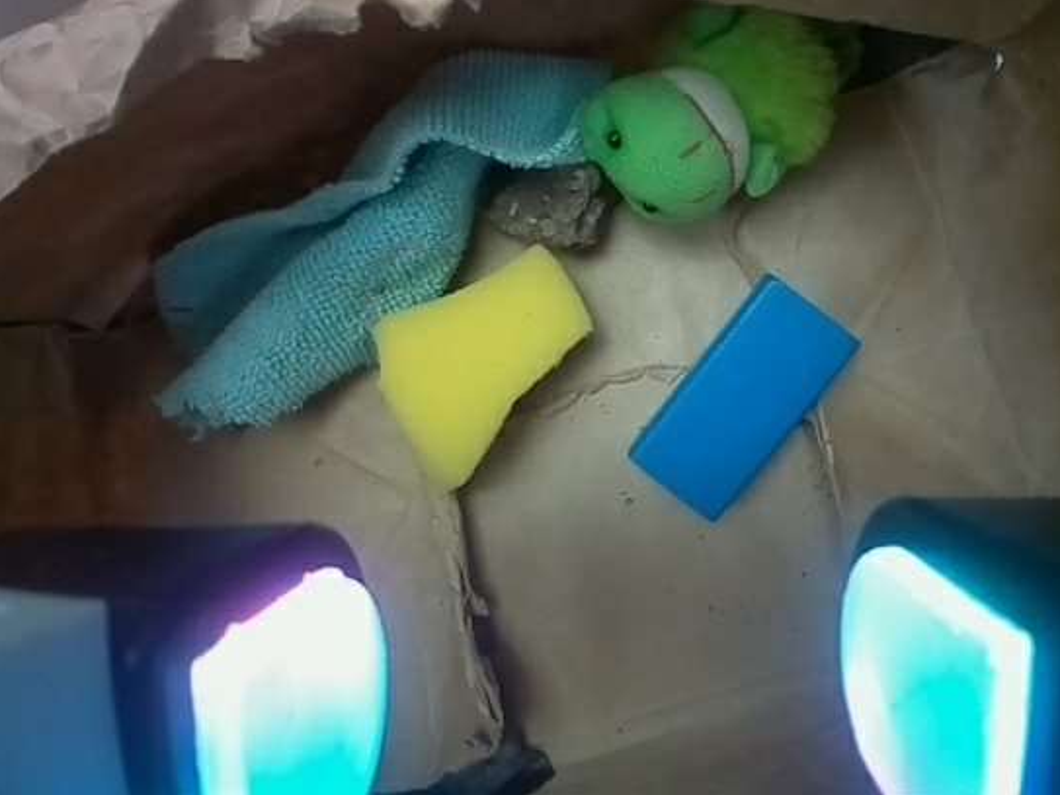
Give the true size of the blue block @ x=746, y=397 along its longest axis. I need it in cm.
About 6.2 cm, I think.
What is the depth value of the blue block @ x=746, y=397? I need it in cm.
Maybe 17.0 cm.
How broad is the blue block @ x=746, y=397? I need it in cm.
That'd be about 3.0 cm.
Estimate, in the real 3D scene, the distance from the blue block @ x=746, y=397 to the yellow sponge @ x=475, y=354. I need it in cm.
I'd say 7.2 cm.
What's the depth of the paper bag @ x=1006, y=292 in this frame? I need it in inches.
7.2 in, roughly.
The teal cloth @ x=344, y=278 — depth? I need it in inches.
Somewhere near 6.3 in.
